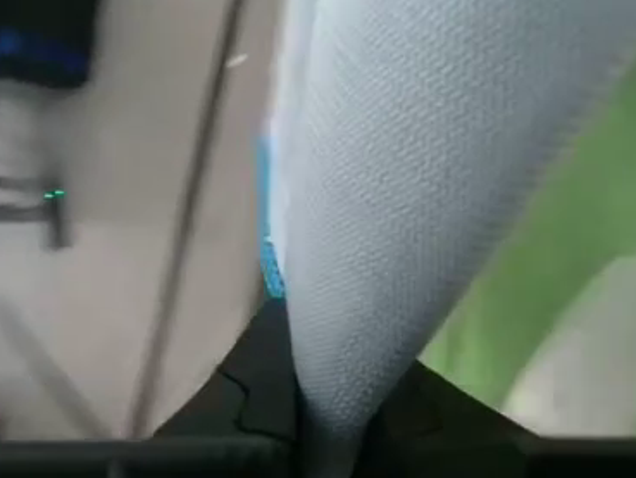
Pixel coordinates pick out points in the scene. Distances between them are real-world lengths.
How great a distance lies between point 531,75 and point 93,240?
88.39 inches

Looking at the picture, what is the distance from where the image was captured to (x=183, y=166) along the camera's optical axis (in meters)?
1.763

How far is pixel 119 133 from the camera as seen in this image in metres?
2.004

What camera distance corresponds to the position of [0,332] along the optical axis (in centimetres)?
265.3

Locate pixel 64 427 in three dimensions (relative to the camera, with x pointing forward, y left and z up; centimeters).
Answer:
(221.8, 105.6, -78.4)

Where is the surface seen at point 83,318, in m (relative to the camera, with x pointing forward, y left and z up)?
(2.147, 0.942, -0.319)

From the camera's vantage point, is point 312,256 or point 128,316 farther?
point 128,316

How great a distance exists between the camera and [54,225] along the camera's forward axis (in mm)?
2291

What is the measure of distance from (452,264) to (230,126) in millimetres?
1618

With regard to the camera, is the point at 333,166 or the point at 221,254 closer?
the point at 333,166

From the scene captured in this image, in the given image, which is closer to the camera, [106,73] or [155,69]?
[155,69]

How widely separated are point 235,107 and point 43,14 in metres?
0.943

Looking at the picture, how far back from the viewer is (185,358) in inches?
68.34

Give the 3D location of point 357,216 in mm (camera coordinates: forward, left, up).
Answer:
(66, -4, 3)

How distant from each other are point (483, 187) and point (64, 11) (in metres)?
2.311

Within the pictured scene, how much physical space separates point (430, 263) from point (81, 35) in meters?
2.333

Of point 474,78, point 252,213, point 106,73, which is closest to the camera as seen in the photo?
point 474,78

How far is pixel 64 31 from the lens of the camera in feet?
6.576

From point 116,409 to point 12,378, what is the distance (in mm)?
932

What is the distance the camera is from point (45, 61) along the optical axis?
6.531 feet

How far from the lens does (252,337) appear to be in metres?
0.086

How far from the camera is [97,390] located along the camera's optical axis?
2064mm

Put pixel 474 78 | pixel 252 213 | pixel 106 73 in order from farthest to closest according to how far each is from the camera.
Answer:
1. pixel 106 73
2. pixel 252 213
3. pixel 474 78
